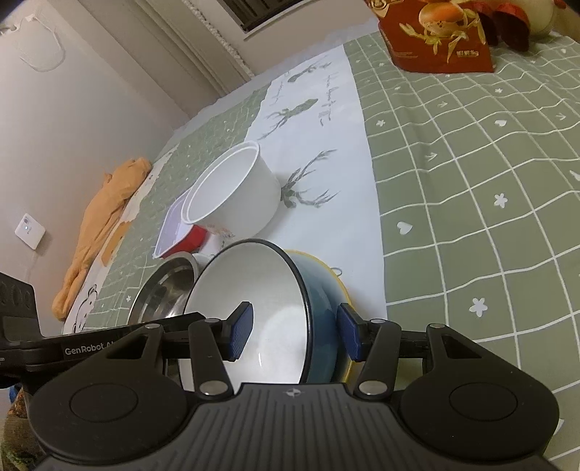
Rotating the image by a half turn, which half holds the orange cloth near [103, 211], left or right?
Right.

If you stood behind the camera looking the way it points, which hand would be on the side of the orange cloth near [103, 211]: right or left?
Left.

